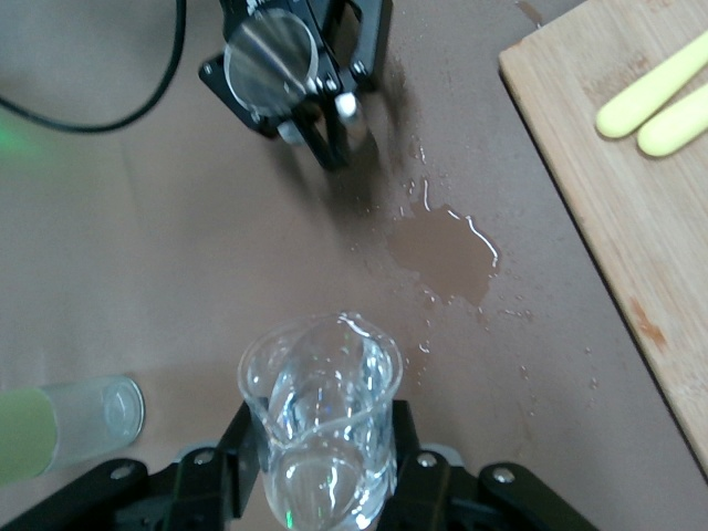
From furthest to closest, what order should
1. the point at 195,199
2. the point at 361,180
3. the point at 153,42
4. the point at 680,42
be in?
1. the point at 153,42
2. the point at 195,199
3. the point at 361,180
4. the point at 680,42

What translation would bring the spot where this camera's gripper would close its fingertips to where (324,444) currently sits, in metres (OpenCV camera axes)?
(0.000, -0.002, -0.023)

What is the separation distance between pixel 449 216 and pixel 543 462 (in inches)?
6.92

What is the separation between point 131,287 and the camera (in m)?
0.436

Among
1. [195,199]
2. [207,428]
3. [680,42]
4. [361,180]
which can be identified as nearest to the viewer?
[680,42]

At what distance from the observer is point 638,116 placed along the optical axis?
246mm

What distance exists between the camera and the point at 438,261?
31.2 centimetres

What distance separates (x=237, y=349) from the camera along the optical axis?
1.238 feet

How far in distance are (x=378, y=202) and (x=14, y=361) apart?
0.481 m

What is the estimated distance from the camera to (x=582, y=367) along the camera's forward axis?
27.0cm

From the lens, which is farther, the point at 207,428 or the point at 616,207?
the point at 207,428

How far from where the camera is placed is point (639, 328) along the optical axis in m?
0.245

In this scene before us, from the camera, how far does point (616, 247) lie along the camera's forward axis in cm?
25.3

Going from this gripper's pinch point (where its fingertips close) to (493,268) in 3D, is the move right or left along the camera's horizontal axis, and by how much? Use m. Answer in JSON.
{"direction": "right", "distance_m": 0.106}

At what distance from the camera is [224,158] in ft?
1.312

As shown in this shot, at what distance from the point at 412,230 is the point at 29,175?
49.5 cm

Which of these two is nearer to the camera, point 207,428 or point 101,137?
point 207,428

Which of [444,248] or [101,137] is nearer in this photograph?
[444,248]

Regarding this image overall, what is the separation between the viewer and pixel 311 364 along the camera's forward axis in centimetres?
16.9

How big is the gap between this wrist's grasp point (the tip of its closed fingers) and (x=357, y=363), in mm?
26

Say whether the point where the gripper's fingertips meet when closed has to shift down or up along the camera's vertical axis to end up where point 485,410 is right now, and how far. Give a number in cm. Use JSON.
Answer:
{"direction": "down", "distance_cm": 3.8}

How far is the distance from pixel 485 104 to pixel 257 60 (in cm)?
16.8

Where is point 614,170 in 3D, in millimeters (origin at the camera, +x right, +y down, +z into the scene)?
(155, -58, 256)

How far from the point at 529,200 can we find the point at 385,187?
0.346 feet

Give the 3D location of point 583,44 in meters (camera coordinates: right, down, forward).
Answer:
(0.143, -0.140, 0.267)

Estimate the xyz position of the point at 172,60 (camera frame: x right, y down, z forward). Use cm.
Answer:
(-18.8, -21.0, 43.1)

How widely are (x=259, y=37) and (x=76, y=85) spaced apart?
0.406 m
